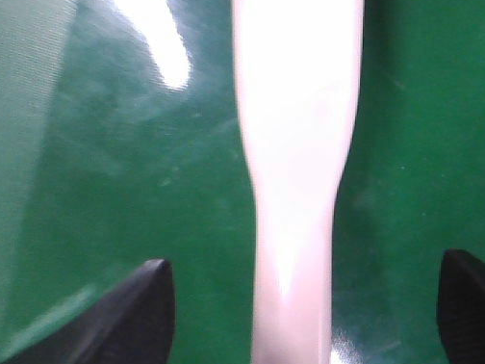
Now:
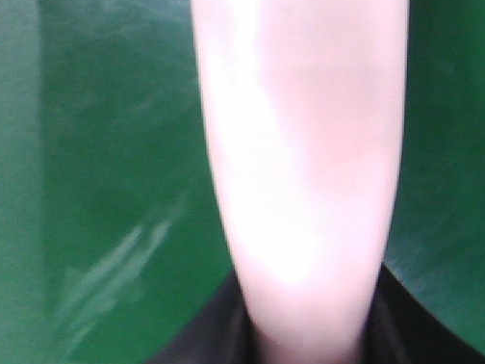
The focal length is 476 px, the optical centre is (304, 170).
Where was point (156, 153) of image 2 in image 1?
[145, 147]
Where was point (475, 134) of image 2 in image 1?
[425, 148]
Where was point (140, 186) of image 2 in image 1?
[126, 177]
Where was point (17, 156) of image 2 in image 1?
[15, 141]
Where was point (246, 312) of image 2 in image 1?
on the gripper
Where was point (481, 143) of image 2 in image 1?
[430, 156]
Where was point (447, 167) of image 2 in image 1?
[401, 176]
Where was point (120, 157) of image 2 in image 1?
[111, 148]
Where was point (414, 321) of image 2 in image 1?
on the gripper
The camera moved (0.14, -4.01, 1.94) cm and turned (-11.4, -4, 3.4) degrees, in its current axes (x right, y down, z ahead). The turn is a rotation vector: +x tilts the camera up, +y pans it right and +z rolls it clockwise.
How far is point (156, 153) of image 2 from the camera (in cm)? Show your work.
Same point in image 1: (145, 147)
Lens distortion: small
Corrected for the turn = (145, 147) rotated by (11.4, 4, -3.4) degrees = (173, 60)
Parallax in y = 60 - 153 = -93 px
Pixels from centre = 60 - 170 = -110 px
Depth = (focal length * move down - pixels from centre * move ahead) / parallax = (476 * (-4.01) - (-110) * 1.94) / (-93) = (-1908.76 - (-213.4)) / (-93) = -1695.36 / (-93) = 18.2 cm
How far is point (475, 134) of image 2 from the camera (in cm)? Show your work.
Same point in image 1: (425, 148)
Lens distortion: small
Corrected for the turn = (425, 148) rotated by (11.4, 4, -3.4) degrees = (461, 41)
Parallax in y = 41 - 134 = -93 px
Pixels from centre = 41 - 170 = -129 px
Depth = (focal length * move down - pixels from centre * move ahead) / parallax = (476 * (-4.01) - (-129) * 1.94) / (-93) = (-1908.76 - (-250.26)) / (-93) = -1658.5 / (-93) = 17.8 cm
